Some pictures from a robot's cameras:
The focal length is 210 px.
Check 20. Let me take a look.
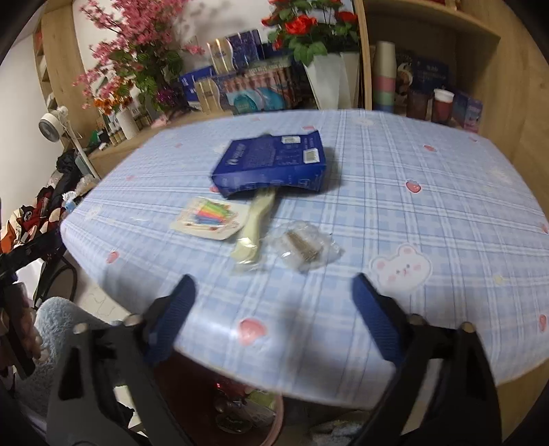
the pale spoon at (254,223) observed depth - 234 mm
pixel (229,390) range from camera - 375 mm
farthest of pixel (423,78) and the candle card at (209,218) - Pixel (423,78)
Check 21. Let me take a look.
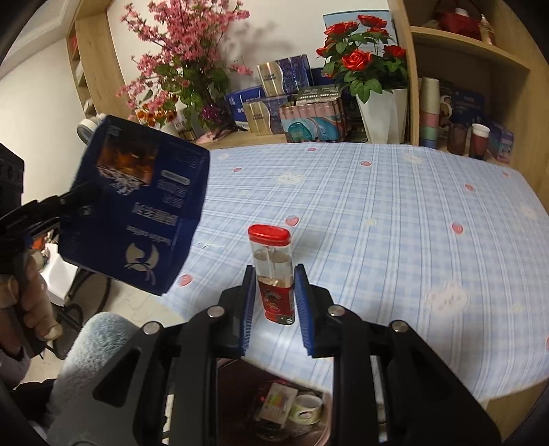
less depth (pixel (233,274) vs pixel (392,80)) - Pixel (233,274)
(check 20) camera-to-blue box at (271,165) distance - 264 mm
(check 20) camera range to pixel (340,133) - 395 mm
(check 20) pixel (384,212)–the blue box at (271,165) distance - 154 mm
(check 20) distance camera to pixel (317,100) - 569 mm
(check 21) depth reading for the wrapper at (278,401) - 387 mm
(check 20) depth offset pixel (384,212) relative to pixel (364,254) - 33 mm
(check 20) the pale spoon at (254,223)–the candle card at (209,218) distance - 71 mm
